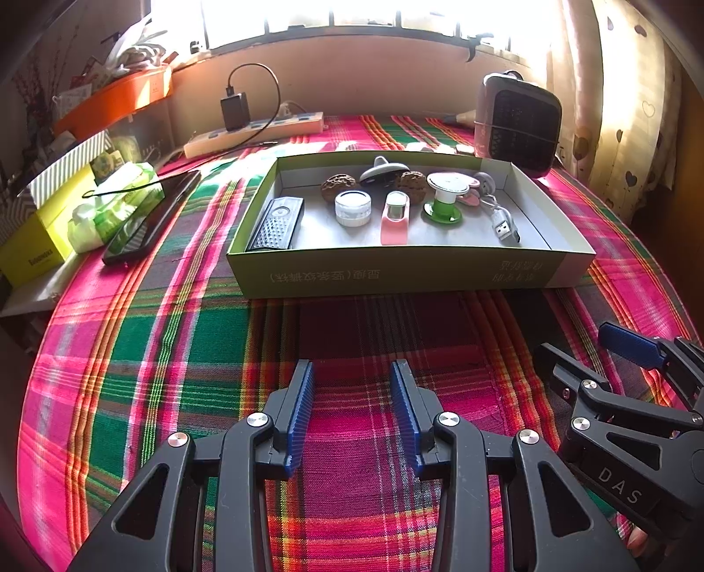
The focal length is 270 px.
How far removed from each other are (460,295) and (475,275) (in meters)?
0.018

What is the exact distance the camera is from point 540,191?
0.613ft

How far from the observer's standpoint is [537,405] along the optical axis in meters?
0.110

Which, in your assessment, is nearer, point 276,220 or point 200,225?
point 276,220

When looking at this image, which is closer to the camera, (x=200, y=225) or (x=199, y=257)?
(x=199, y=257)

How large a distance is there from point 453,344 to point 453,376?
1.9 centimetres

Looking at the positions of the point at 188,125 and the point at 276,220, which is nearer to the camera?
the point at 276,220

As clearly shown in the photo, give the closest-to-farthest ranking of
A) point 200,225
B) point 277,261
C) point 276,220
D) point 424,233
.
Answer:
point 277,261, point 276,220, point 424,233, point 200,225

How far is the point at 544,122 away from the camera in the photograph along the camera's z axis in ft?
0.699

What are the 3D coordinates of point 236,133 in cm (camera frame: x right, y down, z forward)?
(-19.2, -27.6, 36.3)

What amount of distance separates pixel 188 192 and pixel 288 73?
0.386 metres

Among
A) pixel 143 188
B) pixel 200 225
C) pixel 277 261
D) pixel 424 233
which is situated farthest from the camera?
pixel 143 188

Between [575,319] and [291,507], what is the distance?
20.5cm

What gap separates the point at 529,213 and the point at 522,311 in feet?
0.404

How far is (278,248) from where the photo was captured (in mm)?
150

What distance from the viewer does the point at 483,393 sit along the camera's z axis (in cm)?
11.8

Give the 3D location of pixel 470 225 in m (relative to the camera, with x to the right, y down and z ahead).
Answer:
(0.097, -0.060, 0.202)

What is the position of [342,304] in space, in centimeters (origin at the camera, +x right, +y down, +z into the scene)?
(-0.5, 0.3, 15.6)

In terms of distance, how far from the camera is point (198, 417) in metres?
0.112

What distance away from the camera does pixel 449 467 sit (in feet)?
0.198

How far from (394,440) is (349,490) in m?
0.030

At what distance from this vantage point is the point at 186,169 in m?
0.335

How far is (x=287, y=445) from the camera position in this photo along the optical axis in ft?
0.232
